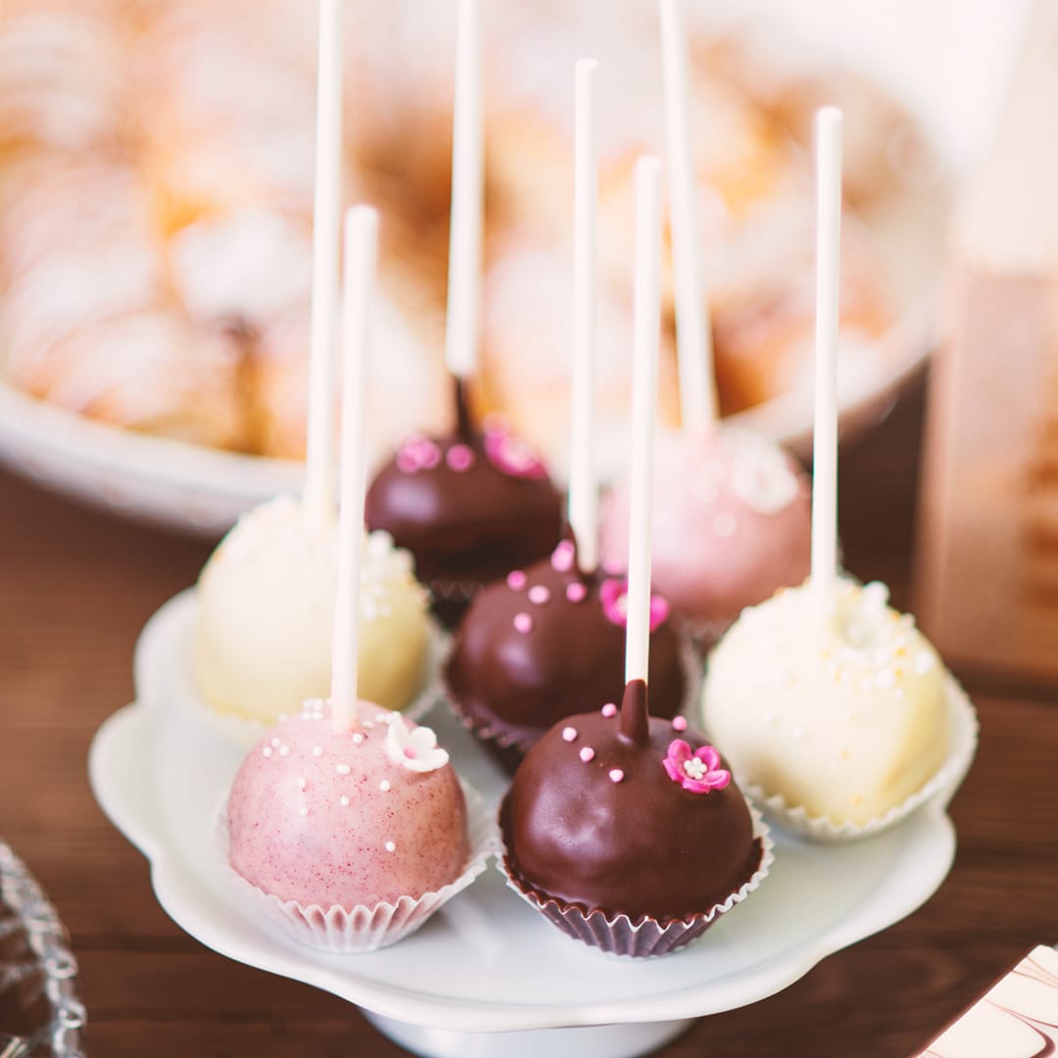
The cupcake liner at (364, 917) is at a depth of 33.7 centimeters.
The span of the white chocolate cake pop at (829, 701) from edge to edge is 4.0 centimeters.
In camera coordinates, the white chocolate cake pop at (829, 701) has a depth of 35.8 centimeters.
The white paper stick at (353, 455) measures 0.3 centimeters across.
